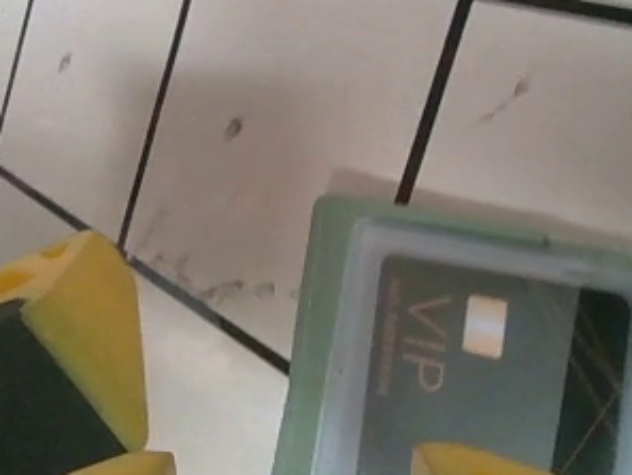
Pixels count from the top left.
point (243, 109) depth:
23 cm
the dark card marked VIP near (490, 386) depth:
18 cm
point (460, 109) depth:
18 cm
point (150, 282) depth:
26 cm
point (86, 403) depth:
13 cm
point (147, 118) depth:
26 cm
